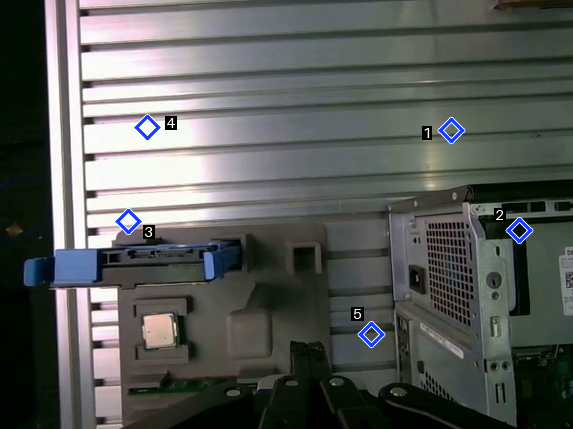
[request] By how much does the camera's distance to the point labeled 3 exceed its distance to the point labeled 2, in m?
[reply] 0.168 metres
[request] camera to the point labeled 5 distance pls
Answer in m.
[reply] 0.372 metres
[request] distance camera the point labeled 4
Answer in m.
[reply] 0.378 metres
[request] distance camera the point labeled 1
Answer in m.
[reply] 0.381 metres
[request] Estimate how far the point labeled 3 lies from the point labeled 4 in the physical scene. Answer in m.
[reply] 0.103 metres
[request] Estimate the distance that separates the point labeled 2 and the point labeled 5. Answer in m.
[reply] 0.207 metres
